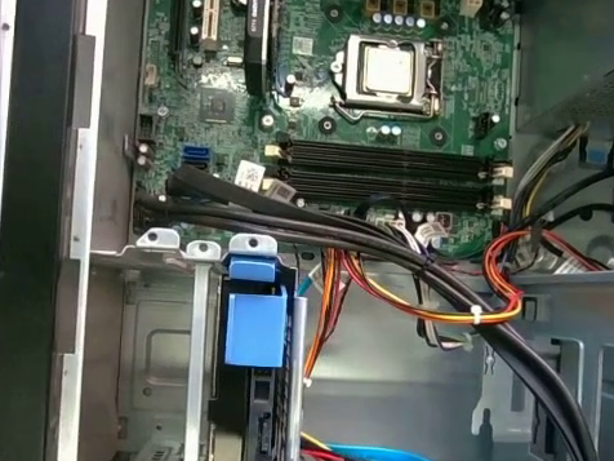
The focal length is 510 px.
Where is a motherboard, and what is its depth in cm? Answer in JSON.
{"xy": [333, 93], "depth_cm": 33.3}
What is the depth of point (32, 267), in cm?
16.3
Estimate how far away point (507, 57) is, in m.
0.345
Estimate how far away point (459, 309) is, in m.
0.266
